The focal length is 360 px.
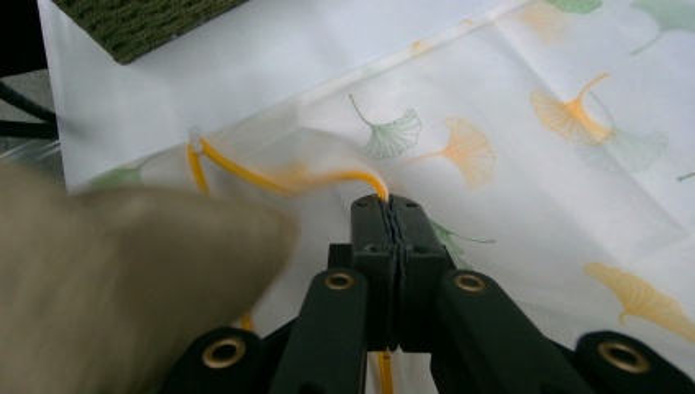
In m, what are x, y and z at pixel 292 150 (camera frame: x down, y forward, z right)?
(-0.034, 0.262, -0.040)

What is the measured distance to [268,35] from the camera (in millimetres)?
313

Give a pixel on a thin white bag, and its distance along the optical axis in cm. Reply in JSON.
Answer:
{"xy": [531, 164], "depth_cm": 22.9}

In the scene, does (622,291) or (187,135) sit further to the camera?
(187,135)

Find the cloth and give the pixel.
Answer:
[123,278]

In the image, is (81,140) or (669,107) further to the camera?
(81,140)

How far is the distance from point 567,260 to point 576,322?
3.4cm

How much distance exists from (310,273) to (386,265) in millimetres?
153

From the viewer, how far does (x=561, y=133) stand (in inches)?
9.17

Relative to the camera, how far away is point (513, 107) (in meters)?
0.25

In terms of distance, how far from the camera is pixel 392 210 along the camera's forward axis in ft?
0.35

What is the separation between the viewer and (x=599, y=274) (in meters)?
0.20

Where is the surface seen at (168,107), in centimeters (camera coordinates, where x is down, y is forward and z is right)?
(-7.5, 30.1, -15.2)

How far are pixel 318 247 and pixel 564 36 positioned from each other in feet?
0.77

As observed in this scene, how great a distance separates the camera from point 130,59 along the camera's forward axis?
12.86 inches

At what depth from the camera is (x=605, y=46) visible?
251mm

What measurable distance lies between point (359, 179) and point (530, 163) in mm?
111

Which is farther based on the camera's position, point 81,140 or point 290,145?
point 81,140

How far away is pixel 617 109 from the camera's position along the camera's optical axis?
0.763 feet
